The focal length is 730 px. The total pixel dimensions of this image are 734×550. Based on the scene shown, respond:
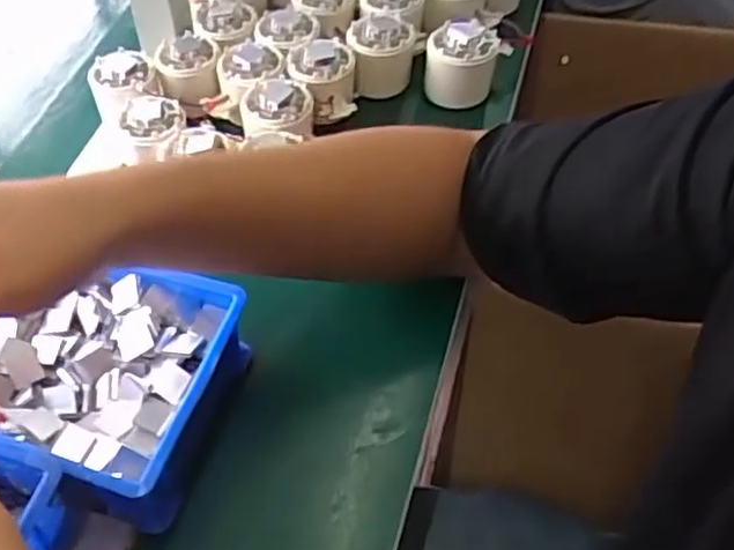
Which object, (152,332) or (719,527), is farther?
(152,332)

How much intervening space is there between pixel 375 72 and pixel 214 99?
0.456ft

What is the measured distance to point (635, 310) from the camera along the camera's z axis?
1.440 ft

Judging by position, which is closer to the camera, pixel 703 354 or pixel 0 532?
pixel 0 532

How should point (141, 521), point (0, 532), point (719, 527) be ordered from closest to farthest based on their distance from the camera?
point (0, 532) → point (719, 527) → point (141, 521)

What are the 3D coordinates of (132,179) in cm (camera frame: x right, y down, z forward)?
(-11.3, -4.5, 34.6)

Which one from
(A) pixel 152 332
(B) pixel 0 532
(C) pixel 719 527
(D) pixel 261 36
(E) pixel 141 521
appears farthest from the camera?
(D) pixel 261 36

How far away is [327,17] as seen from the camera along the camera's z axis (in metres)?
0.69

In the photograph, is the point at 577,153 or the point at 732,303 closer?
the point at 732,303

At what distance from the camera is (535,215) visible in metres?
0.41

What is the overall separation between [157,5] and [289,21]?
0.400 ft

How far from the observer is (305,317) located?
51.4 centimetres

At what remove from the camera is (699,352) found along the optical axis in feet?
1.17

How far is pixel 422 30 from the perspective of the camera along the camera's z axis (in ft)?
2.27

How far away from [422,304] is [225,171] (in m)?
0.21

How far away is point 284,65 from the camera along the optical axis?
632mm

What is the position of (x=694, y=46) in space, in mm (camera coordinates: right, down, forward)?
(342, -240, 886)

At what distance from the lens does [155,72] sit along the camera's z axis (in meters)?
0.61

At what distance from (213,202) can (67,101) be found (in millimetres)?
378

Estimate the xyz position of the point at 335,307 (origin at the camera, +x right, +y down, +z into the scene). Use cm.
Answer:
(-2.4, 2.4, 52.0)

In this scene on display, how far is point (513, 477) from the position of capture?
0.64 metres

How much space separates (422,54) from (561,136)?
0.29m

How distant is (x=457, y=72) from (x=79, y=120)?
36.1 centimetres
